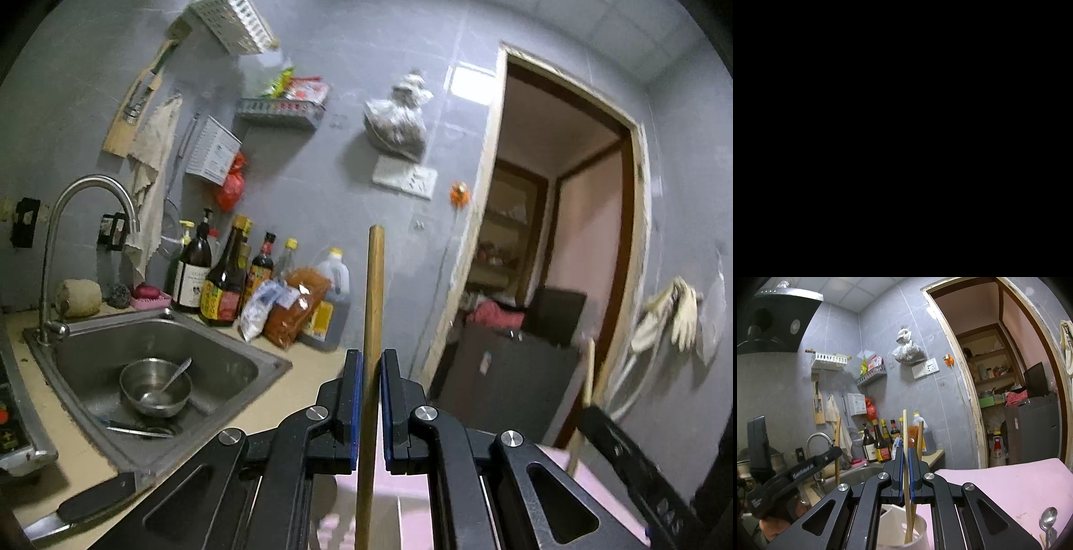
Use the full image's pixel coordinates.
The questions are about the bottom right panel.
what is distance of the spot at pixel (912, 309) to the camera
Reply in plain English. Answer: The spot at pixel (912, 309) sits 74.4 centimetres from the camera.
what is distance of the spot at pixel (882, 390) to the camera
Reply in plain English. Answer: The spot at pixel (882, 390) sits 97.4 centimetres from the camera.
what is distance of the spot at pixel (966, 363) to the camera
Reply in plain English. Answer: The spot at pixel (966, 363) sits 66.6 centimetres from the camera.
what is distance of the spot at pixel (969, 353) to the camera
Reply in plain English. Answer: The spot at pixel (969, 353) sits 163.7 centimetres from the camera.
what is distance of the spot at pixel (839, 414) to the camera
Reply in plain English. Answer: The spot at pixel (839, 414) sits 77.4 centimetres from the camera.
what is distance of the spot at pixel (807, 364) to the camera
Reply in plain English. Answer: The spot at pixel (807, 364) sits 64.2 centimetres from the camera.
